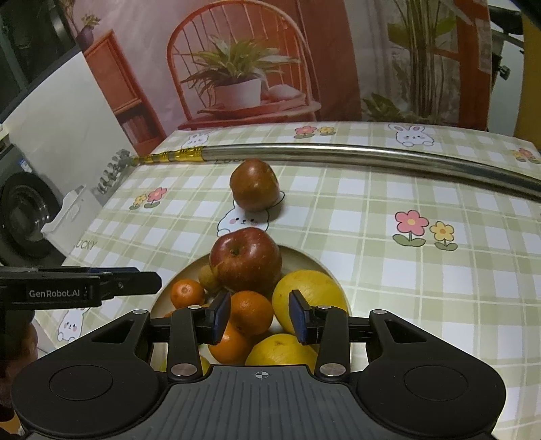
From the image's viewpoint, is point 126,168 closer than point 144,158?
No

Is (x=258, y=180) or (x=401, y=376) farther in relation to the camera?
(x=258, y=180)

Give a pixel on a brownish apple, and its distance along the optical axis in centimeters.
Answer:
(254, 186), 29.5 centimeters

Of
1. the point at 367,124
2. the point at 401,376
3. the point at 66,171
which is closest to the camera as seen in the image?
the point at 401,376

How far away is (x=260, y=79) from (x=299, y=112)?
14.2cm

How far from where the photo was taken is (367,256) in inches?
9.67

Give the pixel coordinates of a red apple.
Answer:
(245,259)

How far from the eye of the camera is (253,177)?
0.296 metres

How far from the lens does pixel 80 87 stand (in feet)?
2.935

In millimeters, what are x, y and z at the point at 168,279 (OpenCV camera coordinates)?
(-114, 53, 300)

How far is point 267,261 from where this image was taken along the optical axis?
0.689ft

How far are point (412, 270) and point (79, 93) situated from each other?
1.523 m

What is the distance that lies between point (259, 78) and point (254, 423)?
0.719 meters

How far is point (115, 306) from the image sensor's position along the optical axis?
29.4cm

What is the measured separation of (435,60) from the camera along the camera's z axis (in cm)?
38.4

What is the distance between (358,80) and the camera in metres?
0.521

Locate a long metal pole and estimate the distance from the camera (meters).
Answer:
[372,152], 0.312 meters

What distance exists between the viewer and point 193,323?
85 mm

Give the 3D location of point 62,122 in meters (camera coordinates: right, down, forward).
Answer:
(-1.094, -0.631, 0.972)

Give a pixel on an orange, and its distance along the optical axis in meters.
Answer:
(252, 311), 0.179 meters

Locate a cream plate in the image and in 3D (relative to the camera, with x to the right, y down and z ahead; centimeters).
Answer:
(306,258), at (4.3, 2.0, 23.4)

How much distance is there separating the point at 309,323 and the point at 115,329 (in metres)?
0.075
